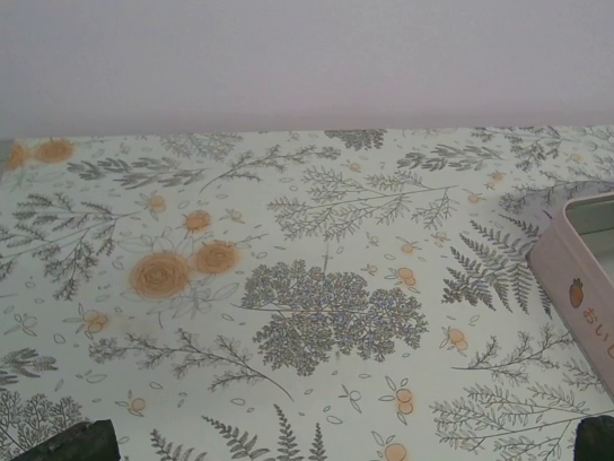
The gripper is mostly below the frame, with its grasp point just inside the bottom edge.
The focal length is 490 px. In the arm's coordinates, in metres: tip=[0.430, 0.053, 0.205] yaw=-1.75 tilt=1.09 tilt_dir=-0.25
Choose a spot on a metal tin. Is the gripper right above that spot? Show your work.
Metal tin: pixel (593, 316)
Where the gripper would land: below the image
Offset right in the image ≈ 0.192 m
Offset up in the image ≈ 0.144 m
Image right, in the arm's axes = (cos(yaw), sin(yaw)) = (cos(-1.75), sin(-1.75)) = (-0.178, -0.984)
Image up, in the arm's axes = (-sin(yaw), cos(yaw)) = (0.984, -0.178)
Move = offset right × image right + offset up × image up = 0.192 × (-0.178, -0.984) + 0.144 × (0.984, -0.178) = (0.108, -0.215) m
Target = tip + move = (0.430, 0.053) + (0.108, -0.215) = (0.538, -0.162) m
Length of the move = √(0.108² + (-0.215)²) = 0.241 m
Lined up (within 0.02 m)? 0.241 ≥ 0.02, so no
